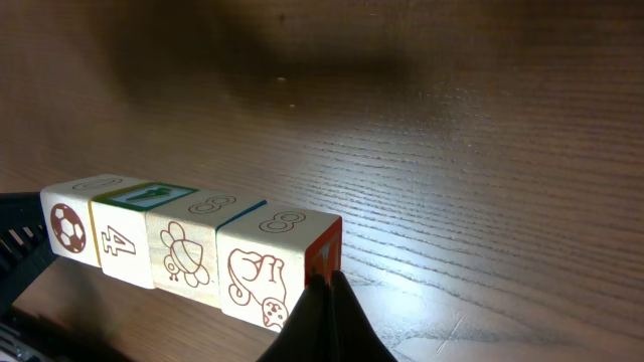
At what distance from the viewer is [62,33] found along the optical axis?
0.857 feet

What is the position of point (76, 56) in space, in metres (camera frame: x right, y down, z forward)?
(-0.196, -0.100, 0.262)

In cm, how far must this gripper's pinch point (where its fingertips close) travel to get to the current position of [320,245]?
1.7

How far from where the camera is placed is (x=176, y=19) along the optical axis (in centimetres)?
21.8

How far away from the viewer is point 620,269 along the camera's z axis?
0.529ft

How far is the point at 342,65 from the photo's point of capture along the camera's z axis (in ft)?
0.61

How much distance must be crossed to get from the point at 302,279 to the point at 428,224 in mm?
119

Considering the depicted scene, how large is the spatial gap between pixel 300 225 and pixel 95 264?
89mm

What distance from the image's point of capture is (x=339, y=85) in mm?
189

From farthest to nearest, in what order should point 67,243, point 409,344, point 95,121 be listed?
point 95,121 > point 409,344 > point 67,243

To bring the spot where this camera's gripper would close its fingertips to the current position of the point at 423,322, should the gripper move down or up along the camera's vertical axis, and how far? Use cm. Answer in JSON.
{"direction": "down", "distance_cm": 5.7}

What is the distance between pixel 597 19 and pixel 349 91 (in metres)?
0.11

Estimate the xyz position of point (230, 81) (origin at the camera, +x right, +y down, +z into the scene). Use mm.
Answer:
(-58, -65, 215)

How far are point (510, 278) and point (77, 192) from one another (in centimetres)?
21.8

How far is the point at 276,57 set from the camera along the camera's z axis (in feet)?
0.65

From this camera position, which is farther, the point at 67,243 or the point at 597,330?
the point at 597,330

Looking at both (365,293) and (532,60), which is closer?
(532,60)

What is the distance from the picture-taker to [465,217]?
183mm

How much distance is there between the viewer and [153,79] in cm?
23.9

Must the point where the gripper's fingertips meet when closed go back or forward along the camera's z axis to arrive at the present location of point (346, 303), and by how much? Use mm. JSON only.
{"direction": "back", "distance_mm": 23}

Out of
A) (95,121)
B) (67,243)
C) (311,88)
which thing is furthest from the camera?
(95,121)

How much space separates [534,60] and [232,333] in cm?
29.0

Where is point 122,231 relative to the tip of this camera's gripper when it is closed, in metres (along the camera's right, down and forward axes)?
(-0.073, -0.015, 0.026)

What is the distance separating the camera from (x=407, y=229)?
7.77 inches

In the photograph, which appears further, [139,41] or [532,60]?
[139,41]

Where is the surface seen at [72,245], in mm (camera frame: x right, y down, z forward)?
(-102, 27, 134)

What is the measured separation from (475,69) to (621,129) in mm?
69
